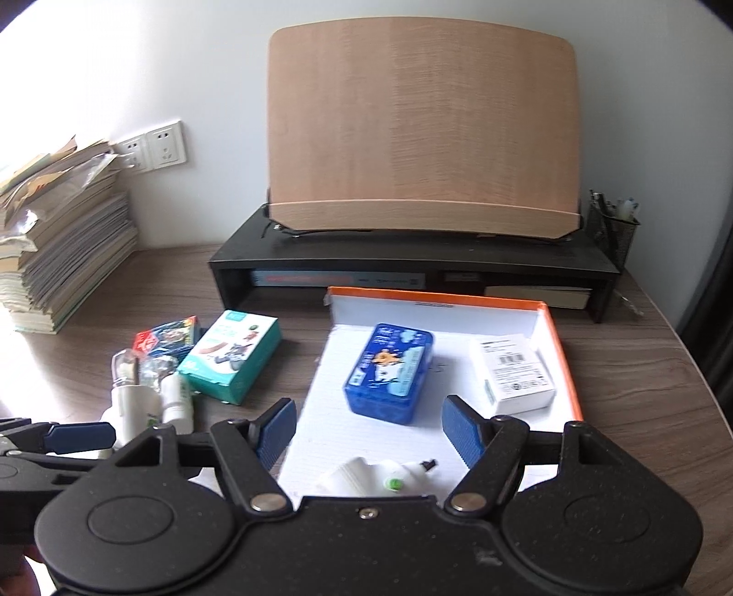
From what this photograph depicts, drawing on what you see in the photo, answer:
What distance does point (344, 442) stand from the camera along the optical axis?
0.267 metres

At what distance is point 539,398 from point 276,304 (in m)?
0.320

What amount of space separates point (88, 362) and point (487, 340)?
497mm

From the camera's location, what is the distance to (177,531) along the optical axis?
0.043 m

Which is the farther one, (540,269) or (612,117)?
(612,117)

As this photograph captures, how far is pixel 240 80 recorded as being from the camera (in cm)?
41.4

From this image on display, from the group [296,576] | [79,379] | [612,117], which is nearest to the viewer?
[296,576]

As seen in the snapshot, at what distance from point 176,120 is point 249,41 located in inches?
7.53

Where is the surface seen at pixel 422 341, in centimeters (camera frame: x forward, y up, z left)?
(30.5, -1.8, -4.9)

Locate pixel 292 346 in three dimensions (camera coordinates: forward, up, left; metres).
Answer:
(0.362, -0.026, 0.082)

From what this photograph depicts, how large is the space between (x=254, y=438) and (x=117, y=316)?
0.490 meters

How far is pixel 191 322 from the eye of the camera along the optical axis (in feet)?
1.227

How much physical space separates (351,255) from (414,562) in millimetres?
333

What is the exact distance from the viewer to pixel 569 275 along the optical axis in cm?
33.2

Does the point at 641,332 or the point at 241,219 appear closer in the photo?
the point at 641,332

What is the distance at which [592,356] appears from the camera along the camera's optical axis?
32.2 centimetres

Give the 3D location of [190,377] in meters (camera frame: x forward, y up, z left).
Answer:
(0.296, -0.054, 0.172)

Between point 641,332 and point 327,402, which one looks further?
point 641,332

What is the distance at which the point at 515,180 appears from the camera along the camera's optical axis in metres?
0.351

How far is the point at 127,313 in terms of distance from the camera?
429mm

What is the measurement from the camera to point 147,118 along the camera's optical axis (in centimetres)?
44.8

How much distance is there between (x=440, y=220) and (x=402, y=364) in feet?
0.594

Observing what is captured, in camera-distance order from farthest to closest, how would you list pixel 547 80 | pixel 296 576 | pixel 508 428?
pixel 547 80, pixel 508 428, pixel 296 576
